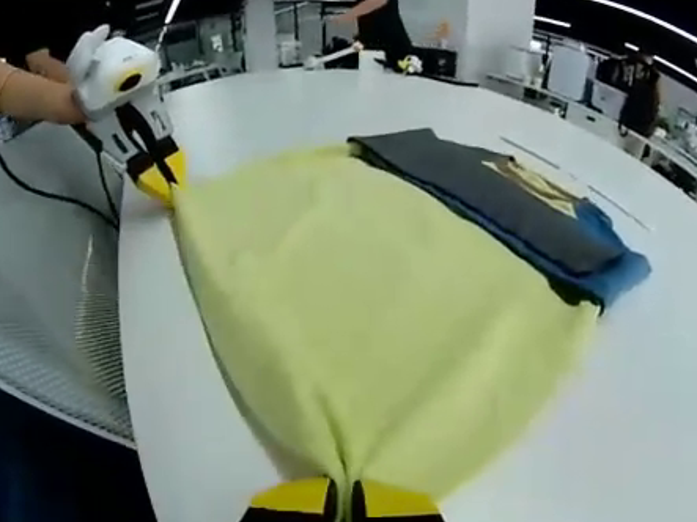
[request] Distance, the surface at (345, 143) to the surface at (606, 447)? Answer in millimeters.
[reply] 397
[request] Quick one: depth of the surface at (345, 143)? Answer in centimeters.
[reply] 40.2
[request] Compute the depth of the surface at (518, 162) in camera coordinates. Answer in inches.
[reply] 16.2
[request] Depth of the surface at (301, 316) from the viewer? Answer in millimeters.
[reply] 182
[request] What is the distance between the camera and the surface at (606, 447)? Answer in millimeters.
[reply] 110
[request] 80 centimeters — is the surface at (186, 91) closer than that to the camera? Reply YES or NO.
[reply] NO
